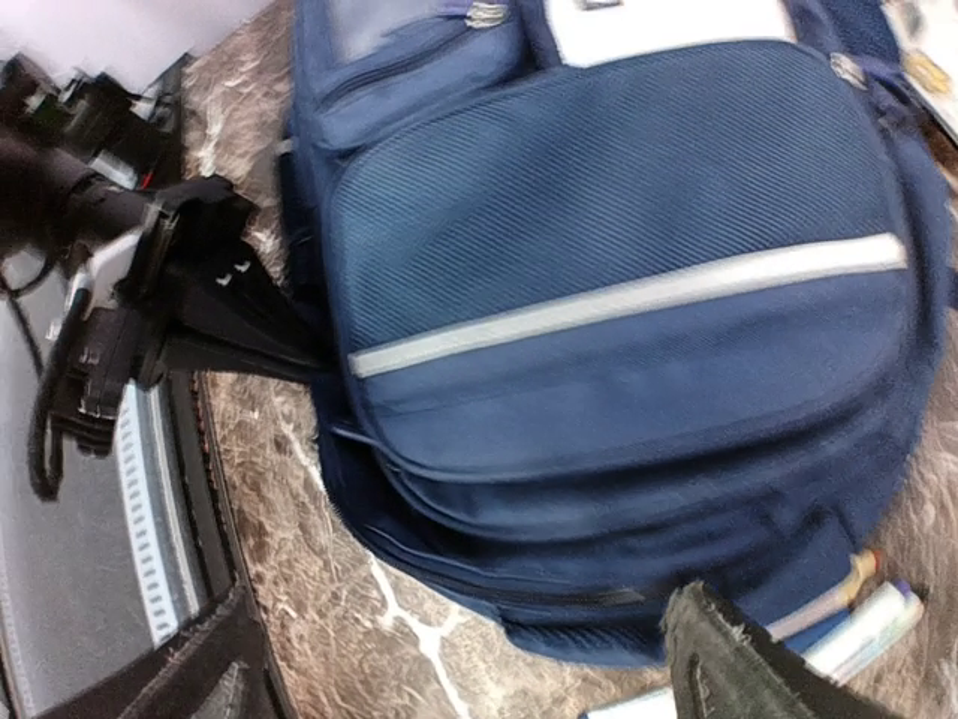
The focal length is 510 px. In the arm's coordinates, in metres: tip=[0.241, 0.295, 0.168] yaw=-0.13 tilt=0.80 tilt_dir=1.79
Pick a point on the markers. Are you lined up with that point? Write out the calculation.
Markers: at (846, 629)
Where the gripper would land, going straight down: (549, 569)
Gap right in the picture: about 0.137 m
Gap up in the picture: about -0.051 m
Picture right, in the arm's axes = (cos(yaw), sin(yaw)) = (cos(-0.13), sin(-0.13)) = (0.992, -0.130)
Picture up, in the arm's axes = (-sin(yaw), cos(yaw)) = (0.130, 0.992)
Move = gap right * picture right + gap up * picture up = 0.137 * (0.992, -0.130) + (-0.051) * (0.130, 0.992) = (0.129, -0.068) m
New position = tip + move = (0.241, 0.295) + (0.129, -0.068) = (0.370, 0.227) m
Length of the move = sqrt(0.129^2 + (-0.068)^2) = 0.146 m
Lined up (within 0.02 m)? 0.146 >= 0.02, so no
